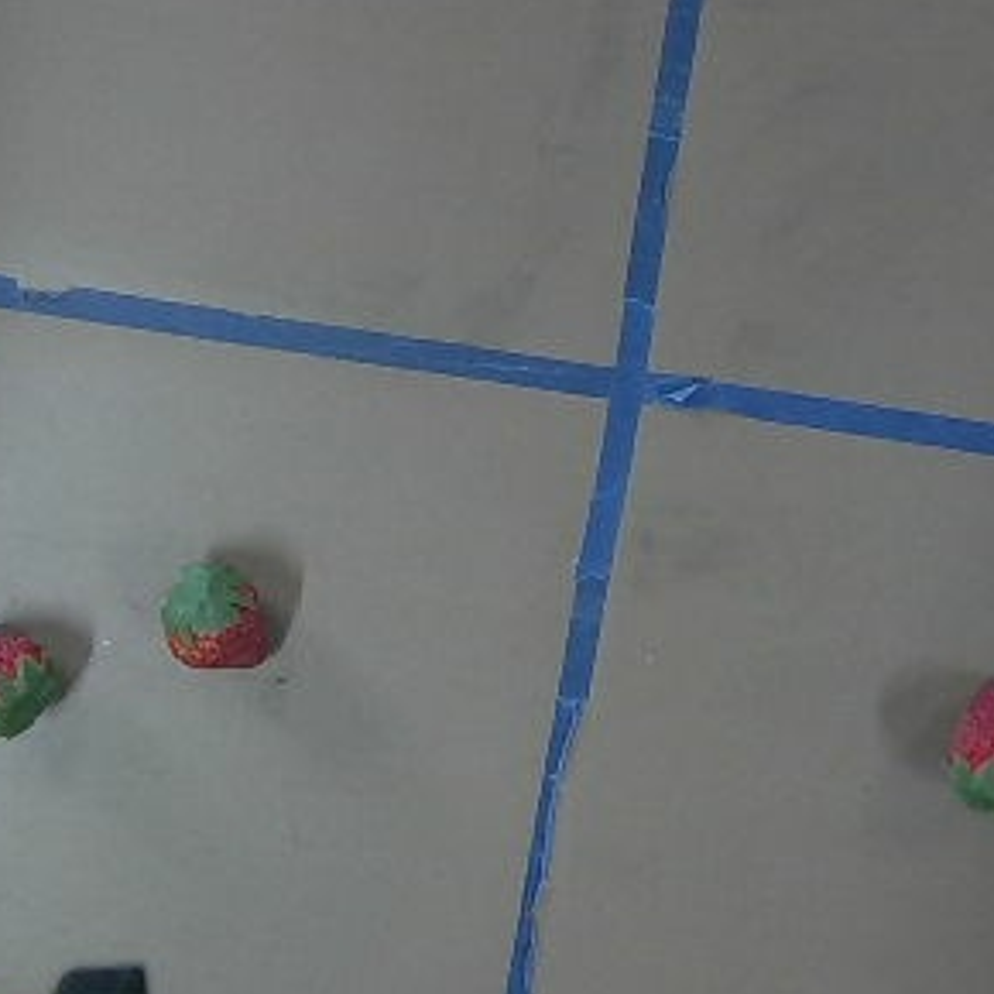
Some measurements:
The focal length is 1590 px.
How wide does the hand have to open to take the strawberry near (214,622) (m)?
0.029 m
